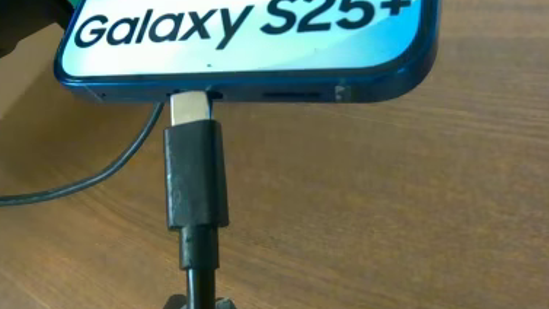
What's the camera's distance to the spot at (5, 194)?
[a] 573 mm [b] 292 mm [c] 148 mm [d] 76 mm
[a] 573 mm
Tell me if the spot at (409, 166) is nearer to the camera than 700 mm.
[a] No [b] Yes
[b] Yes
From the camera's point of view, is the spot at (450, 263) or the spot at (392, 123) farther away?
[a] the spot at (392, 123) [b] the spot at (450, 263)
[a] the spot at (392, 123)
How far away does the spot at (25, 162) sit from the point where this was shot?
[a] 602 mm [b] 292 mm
[a] 602 mm
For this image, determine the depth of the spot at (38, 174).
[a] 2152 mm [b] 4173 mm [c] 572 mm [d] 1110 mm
[c] 572 mm
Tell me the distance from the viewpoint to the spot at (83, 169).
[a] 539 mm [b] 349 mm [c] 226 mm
[a] 539 mm
